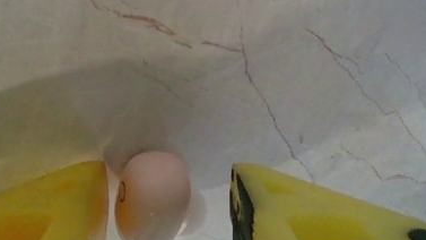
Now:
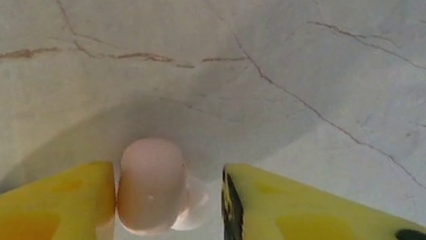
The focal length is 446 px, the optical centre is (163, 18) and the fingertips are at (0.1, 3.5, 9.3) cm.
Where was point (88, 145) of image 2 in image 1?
[48, 111]
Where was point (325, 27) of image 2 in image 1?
[316, 38]
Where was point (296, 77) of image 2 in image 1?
[273, 81]
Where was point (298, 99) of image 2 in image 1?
[266, 103]
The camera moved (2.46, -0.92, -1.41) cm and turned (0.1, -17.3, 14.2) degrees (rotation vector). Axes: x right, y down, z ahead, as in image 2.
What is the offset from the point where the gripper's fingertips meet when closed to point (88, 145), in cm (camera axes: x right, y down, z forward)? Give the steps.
Match in image 1: (48, 111)
Lens distortion: small
Corrected for the turn = (48, 111) rotated by (-0.1, 17.3, -14.2) degrees = (209, 118)
Shift in x = 209 - 88 = 121 px
Pixels from centre = 209 - 163 = 46 px
Depth = (focal length * move right - pixels from centre * move ahead) / shift = (446 * 2.46 - 46 * (-1.41)) / 121 = (1097.16 - (-64.86)) / 121 = 1162.02 / 121 = 9.6 cm
Right of the camera = (x - centre x) * depth / focal length = (88 - 163) * 9.6 / 446 = -1.6 cm
Down from the camera = (y - centre y) * depth / focal length = (145 - 18) * 9.6 / 446 = 2.7 cm
Offset = (right, down, depth) - fingertips = (-1.6, 2.7, 9.6) - (0.1, 3.5, 9.3) = (-1.7, -0.8, 0.3) cm
Would closing now pinch that exact spot? maybe
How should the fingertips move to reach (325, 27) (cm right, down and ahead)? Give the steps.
Match in image 1: (316, 38)
Lens distortion: small
Corrected for the turn = (316, 38) rotated by (-0.1, 17.3, -14.2) degrees = (489, -21)
Shift in x = 489 - 325 = 164 px
Pixels from centre = 489 - 163 = 326 px
Depth = (focal length * move right - pixels from centre * move ahead) / shift = (446 * 2.46 - 326 * (-1.41)) / 164 = (1097.16 - (-459.66)) / 164 = 1556.82 / 164 = 9.5 cm
Right of the camera = (x - centre x) * depth / focal length = (325 - 163) * 9.5 / 446 = 3.5 cm
Down from the camera = (y - centre y) * depth / focal length = (27 - 18) * 9.5 / 446 = 0.2 cm
Offset = (right, down, depth) - fingertips = (3.5, 0.2, 9.5) - (0.1, 3.5, 9.3) = (3.4, -3.3, 0.2) cm
Would closing now pinch that exact spot? no
